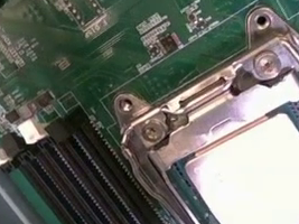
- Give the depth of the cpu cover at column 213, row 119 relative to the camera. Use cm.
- About 15.3 cm
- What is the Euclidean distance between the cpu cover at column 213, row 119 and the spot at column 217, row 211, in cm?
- About 3.6 cm
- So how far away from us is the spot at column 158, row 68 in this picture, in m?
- About 0.159 m
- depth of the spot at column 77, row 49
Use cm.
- About 16.2 cm
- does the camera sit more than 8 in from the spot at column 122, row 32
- No
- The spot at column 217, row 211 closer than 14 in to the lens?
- Yes
